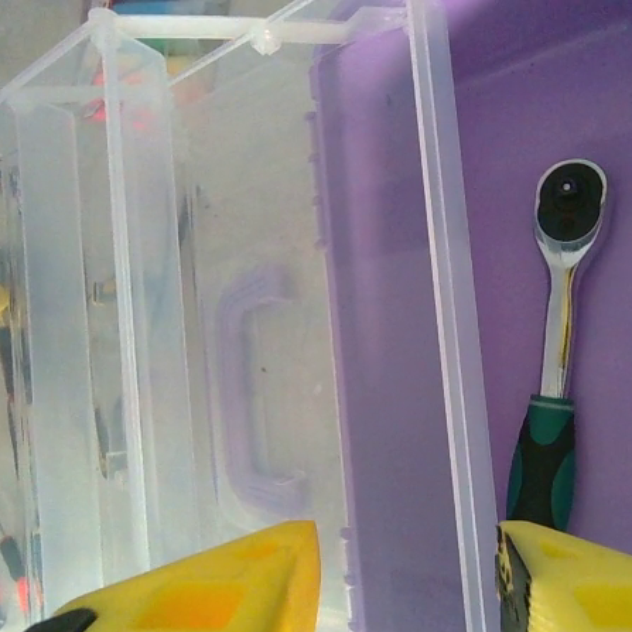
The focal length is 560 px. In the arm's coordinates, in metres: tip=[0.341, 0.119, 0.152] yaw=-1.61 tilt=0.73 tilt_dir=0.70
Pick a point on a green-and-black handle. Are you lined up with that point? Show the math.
Green-and-black handle: at (543, 460)
Going straight down, the gripper lands at: (594, 449)
Gap right in the picture ≈ -0.015 m
Gap up in the picture ≈ -0.003 m
Picture right, in the arm's axes = (cos(yaw), sin(yaw)) = (cos(-1.61), sin(-1.61)) = (-0.039, -0.999)
Picture up, in the arm's axes = (-sin(yaw), cos(yaw)) = (0.999, -0.039)
Move = gap right × picture right + gap up × picture up = -0.015 × (-0.039, -0.999) + (-0.003) × (0.999, -0.039) = (-0.002, 0.015) m
New position = tip + move = (0.341, 0.119) + (-0.002, 0.015) = (0.339, 0.134) m
Length of the move = √((-0.002)² + 0.015²) = 0.015 m
Lined up (within 0.02 m)? 0.015 < 0.02, so yes
